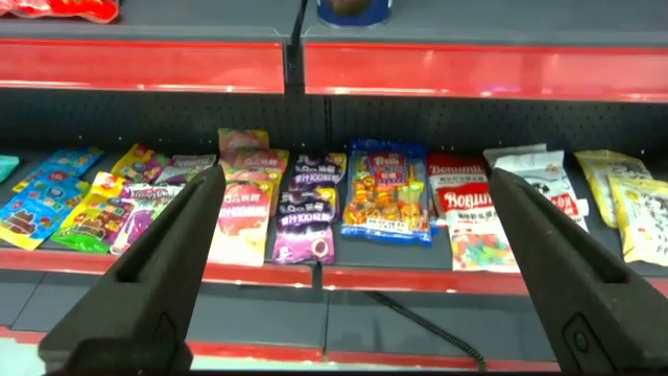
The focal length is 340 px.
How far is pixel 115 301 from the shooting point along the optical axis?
73mm

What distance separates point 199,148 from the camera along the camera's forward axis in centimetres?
78.6

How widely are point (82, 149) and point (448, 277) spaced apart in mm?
815

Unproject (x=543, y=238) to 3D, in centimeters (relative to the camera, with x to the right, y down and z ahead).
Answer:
(5.9, 1.1, 9.5)

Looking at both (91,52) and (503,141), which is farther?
(503,141)

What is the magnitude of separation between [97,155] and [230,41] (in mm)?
646

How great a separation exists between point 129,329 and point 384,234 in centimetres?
54.4

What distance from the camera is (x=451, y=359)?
880 mm

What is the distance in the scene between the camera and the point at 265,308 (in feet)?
3.093

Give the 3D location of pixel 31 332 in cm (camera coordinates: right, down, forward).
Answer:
(-80.9, 35.9, 92.9)

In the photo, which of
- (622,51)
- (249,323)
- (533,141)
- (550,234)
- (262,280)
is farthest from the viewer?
(249,323)

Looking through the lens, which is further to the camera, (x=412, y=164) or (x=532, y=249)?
(x=412, y=164)

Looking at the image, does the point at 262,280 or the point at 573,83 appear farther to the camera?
the point at 262,280

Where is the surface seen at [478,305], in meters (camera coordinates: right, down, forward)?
(0.406, 0.296, 0.946)

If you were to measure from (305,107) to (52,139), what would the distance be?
60.3 centimetres

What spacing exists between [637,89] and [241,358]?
970 millimetres

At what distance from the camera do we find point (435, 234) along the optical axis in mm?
617

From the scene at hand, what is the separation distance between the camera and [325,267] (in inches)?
23.21

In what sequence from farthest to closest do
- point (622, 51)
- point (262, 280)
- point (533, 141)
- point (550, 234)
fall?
point (533, 141) > point (262, 280) > point (622, 51) > point (550, 234)

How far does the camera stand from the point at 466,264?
0.586 metres

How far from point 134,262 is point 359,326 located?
0.903 metres

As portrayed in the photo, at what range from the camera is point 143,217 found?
0.625m

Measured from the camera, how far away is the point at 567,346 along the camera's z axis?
0.086 m
